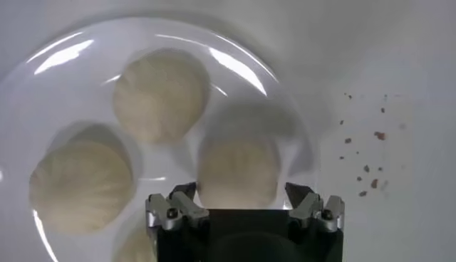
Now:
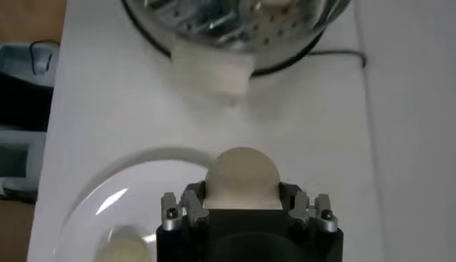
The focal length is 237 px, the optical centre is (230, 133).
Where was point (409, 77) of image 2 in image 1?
out of view
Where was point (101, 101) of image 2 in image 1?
out of view
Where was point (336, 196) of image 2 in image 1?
[425, 128]
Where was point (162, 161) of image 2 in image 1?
[163, 25]
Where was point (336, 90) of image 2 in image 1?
out of view
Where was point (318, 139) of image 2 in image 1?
[414, 36]
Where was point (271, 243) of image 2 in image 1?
on the gripper
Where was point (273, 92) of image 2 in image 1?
out of view
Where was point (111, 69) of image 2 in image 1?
out of view
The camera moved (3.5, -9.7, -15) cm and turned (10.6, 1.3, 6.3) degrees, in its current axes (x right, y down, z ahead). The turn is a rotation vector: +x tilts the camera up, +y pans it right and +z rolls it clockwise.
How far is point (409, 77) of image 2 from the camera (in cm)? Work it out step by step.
Same point in image 1: out of view, so can't triangulate
Estimated depth ≈ 40.0 cm
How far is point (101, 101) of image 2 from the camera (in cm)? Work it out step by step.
Same point in image 1: out of view, so can't triangulate
Estimated depth ≈ 41.3 cm
